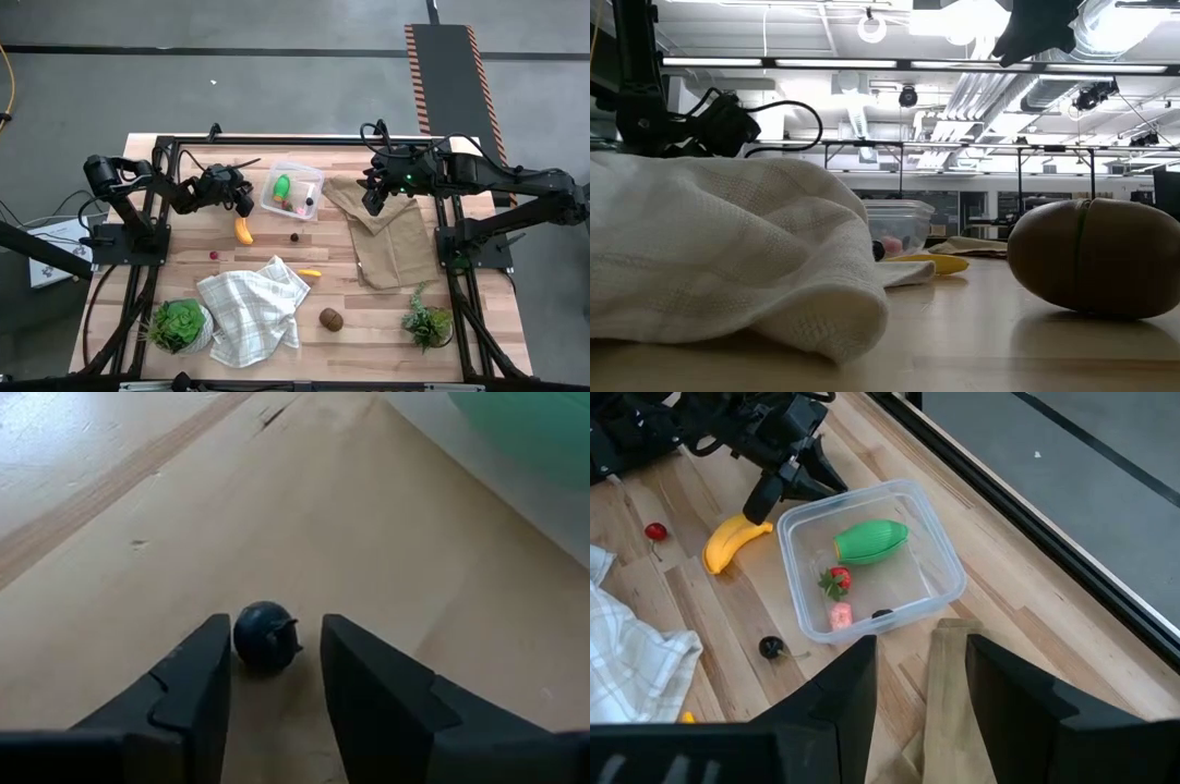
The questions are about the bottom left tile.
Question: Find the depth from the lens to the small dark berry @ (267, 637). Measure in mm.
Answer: 105 mm

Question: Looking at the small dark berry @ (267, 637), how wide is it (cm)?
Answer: 1.6 cm

